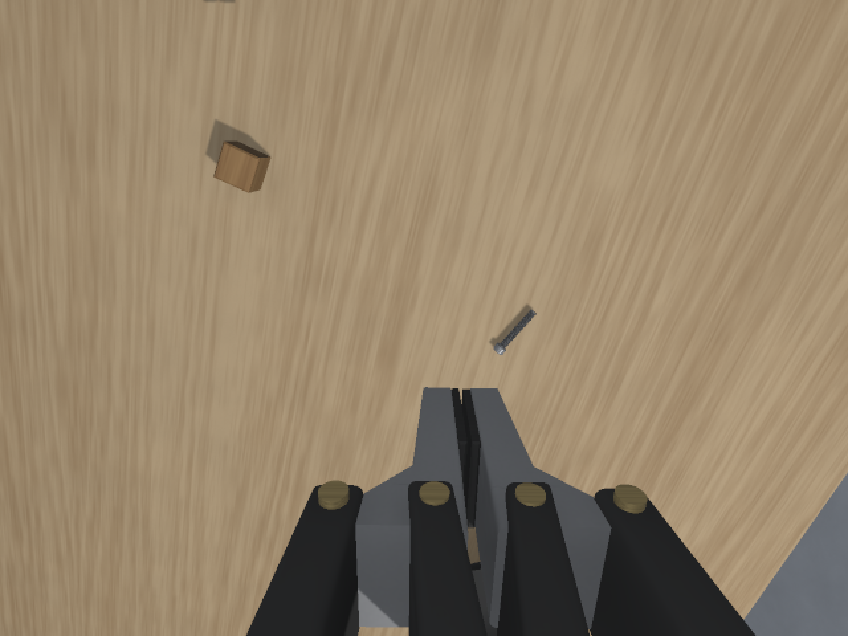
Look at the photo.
(1) Say which of the block and the surface at [93, 24] is closer to the gripper's fingertips. Tell me briefly.
Solution: Should be the block.
(2) The gripper must shift which way to line up with the surface at [92, 436], left or right? Tell me briefly.
Solution: Hmm, left.
(3) In the image from the wrist camera, what shift lines the gripper up on the surface at [107, 235]? Measure in meters. Tell me briefly.
Solution: Move 0.242 m to the left and 0.002 m up to align with the surface at [107, 235].
